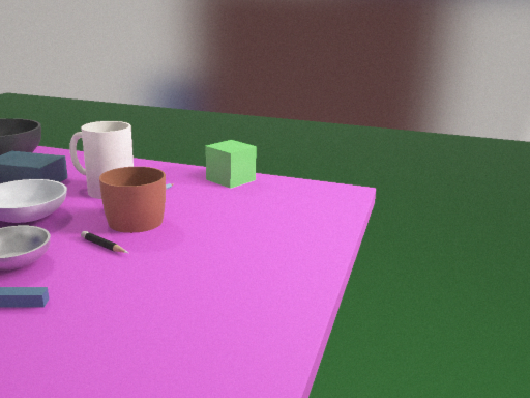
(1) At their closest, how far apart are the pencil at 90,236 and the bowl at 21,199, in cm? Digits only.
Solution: 7.2
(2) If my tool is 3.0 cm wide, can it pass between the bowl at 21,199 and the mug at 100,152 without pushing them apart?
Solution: yes
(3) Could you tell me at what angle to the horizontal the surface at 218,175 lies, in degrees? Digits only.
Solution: 90
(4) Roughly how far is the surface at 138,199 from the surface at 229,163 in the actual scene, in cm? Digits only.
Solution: 22.2
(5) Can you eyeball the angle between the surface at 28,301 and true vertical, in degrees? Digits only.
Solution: 1
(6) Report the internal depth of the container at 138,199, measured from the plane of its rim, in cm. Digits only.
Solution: 6.1
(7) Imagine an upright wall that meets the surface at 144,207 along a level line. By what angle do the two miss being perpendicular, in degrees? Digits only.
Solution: 85
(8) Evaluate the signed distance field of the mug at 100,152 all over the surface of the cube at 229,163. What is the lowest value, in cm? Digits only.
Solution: 12.6
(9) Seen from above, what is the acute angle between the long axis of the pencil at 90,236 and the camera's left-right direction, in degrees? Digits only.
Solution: 35
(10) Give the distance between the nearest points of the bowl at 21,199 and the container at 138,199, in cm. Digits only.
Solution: 6.0
